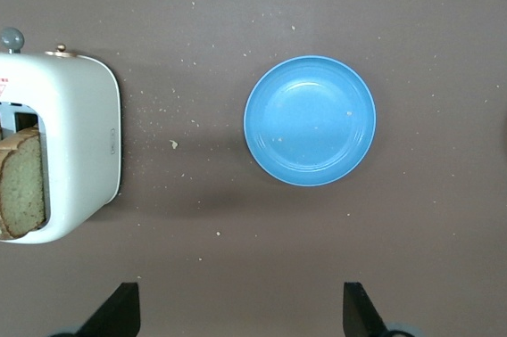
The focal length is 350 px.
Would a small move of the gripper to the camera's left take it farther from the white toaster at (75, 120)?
No
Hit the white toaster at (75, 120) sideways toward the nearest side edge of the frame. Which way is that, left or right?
Left
